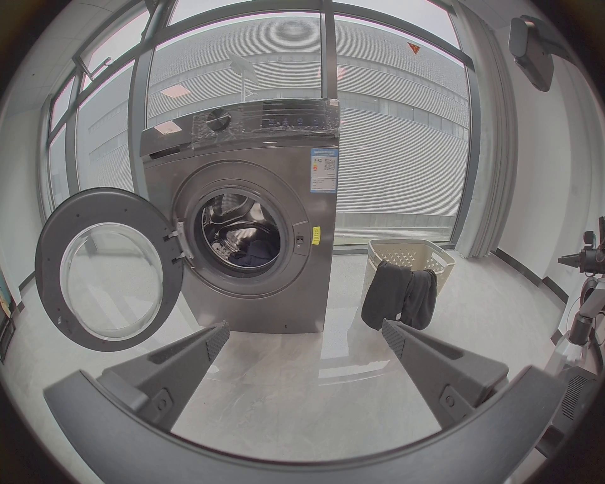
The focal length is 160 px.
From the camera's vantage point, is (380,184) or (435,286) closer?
(435,286)

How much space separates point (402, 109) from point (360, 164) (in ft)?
1.915

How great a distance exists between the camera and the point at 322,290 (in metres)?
0.547

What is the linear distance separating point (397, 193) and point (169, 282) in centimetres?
151.9

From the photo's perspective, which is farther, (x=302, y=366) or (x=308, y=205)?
(x=302, y=366)

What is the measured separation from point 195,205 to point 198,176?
0.282ft

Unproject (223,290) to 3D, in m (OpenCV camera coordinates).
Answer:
(-0.289, 0.179, 0.551)

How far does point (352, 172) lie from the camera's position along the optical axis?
3.672ft

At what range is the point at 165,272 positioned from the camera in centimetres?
40.3

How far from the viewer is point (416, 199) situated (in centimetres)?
122.6

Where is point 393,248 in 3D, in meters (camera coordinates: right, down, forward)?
(0.458, 0.035, 0.757)

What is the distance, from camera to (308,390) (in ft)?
1.464

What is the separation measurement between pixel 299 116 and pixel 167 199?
0.441 meters

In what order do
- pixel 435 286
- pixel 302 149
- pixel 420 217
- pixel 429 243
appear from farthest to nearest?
1. pixel 420 217
2. pixel 429 243
3. pixel 435 286
4. pixel 302 149

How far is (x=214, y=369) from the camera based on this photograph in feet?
1.596

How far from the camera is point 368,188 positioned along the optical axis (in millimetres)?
1174

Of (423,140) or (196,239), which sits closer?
(196,239)

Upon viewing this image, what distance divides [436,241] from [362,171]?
3.725 feet

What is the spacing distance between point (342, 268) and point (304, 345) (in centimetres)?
63.0

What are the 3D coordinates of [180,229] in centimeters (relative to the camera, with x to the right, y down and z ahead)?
(-38.8, -3.7, 44.7)

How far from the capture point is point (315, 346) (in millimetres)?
614

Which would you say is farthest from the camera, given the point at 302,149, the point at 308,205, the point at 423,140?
the point at 423,140

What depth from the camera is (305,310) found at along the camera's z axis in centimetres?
58.8
